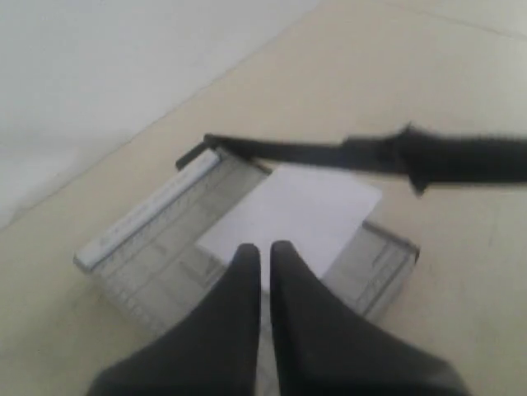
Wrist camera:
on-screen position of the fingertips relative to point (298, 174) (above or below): Below
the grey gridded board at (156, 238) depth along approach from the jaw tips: 21.5 centimetres
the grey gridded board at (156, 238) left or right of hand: Left
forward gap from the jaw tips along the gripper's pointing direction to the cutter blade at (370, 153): 15.3 centimetres
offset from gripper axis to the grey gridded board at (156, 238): Left by 9.4 centimetres / down by 10.2 centimetres
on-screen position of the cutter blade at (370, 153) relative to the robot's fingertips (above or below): Above
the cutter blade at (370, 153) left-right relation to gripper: Right
